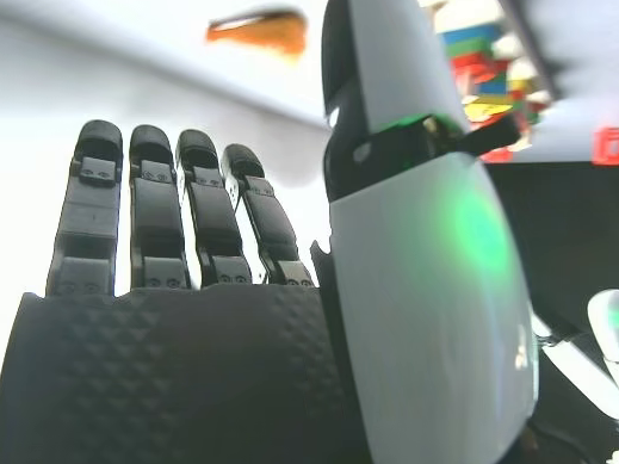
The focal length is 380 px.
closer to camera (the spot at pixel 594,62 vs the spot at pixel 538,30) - The spot at pixel 538,30
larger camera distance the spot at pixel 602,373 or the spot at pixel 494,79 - The spot at pixel 602,373
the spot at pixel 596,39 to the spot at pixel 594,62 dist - 3.8 cm
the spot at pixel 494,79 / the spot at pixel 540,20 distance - 3.8 cm
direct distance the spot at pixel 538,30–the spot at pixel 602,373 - 30.5 cm
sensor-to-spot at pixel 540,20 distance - 22.4 cm
